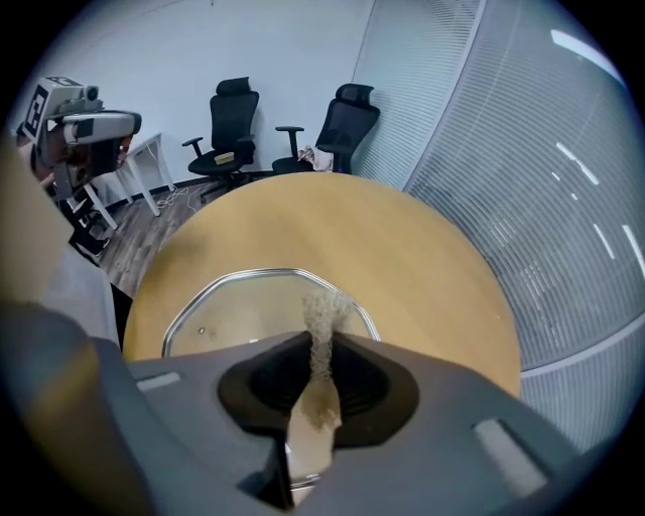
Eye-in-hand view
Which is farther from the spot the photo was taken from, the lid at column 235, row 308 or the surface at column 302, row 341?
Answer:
I'd go with the lid at column 235, row 308.
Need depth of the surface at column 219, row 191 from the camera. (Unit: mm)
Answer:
Around 1442 mm.
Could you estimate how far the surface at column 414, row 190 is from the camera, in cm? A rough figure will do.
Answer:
It's roughly 75 cm from the lens.
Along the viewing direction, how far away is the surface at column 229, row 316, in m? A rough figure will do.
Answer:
Looks like 0.18 m.
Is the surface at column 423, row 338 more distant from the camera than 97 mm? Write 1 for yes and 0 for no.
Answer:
1
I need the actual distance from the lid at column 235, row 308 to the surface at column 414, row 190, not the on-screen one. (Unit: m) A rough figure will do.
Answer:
roughly 0.96 m
